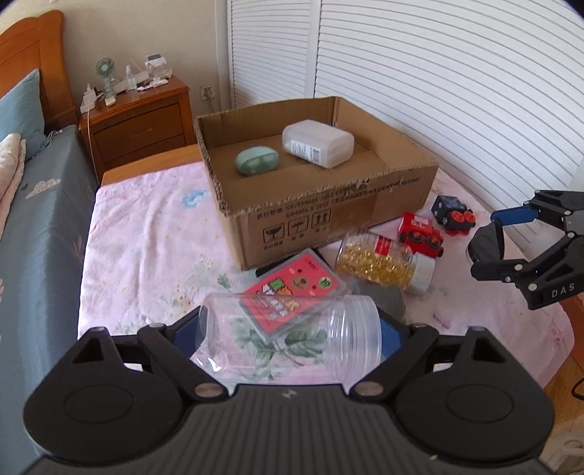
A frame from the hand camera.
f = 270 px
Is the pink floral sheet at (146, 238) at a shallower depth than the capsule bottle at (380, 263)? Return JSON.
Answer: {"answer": false}
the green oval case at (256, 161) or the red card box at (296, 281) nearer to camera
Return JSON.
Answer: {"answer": "red card box"}
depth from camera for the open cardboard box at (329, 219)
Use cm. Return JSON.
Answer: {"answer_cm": 26.4}
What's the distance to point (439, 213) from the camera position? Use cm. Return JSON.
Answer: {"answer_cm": 31.9}
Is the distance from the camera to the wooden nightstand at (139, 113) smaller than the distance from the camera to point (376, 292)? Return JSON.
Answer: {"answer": false}
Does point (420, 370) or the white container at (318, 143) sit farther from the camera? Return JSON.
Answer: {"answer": "white container at (318, 143)"}
